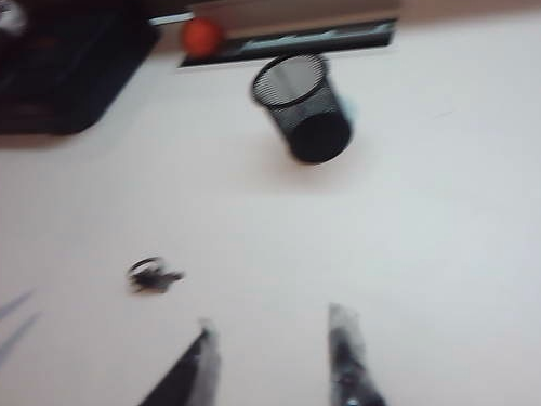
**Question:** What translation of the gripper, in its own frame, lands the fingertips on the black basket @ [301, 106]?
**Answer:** left by 1.9cm, down by 15.0cm, forward by 39.1cm

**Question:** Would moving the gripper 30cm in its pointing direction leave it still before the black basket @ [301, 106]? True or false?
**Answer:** true

